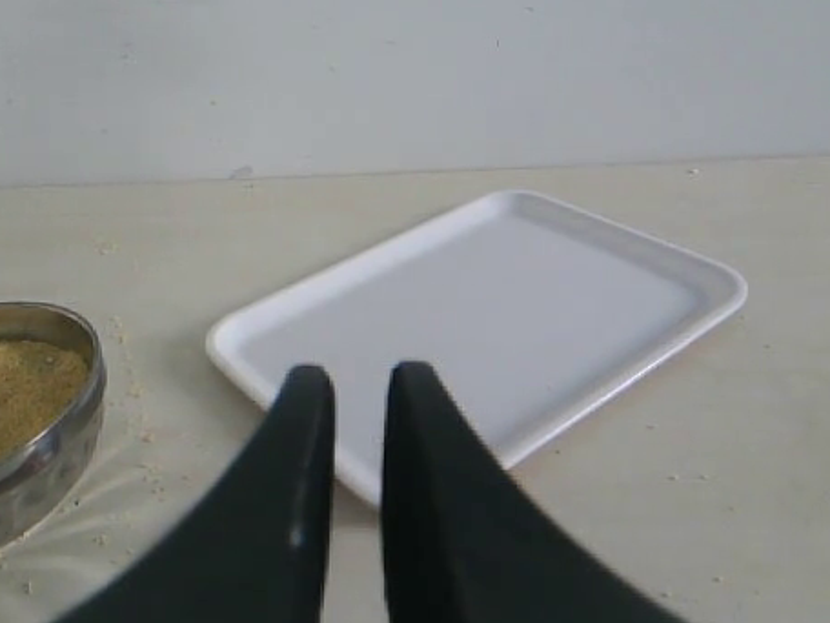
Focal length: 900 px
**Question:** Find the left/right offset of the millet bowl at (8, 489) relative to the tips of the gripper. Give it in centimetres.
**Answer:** The sideways correction needed to align the end effector with the millet bowl at (8, 489) is 13.7 centimetres left.

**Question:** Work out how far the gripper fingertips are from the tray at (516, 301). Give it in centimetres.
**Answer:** The tray at (516, 301) is located 41.2 centimetres from the end effector's fingertips.

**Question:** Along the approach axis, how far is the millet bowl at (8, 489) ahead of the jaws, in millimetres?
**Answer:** Along where the gripper points, the separation between its tips and the millet bowl at (8, 489) is 191 millimetres.

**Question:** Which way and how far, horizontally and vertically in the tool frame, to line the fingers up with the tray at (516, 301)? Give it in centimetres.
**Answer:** In the gripper's frame, pointing the fingers straight at the tray at (516, 301) calls for a shift of 9.2 centimetres right and 17.2 centimetres down.

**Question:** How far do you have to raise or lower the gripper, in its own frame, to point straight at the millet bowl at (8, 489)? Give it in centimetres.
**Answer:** The TCP, moving up or down in the tool frame to center on the millet bowl at (8, 489), needs to go 16.2 centimetres down.

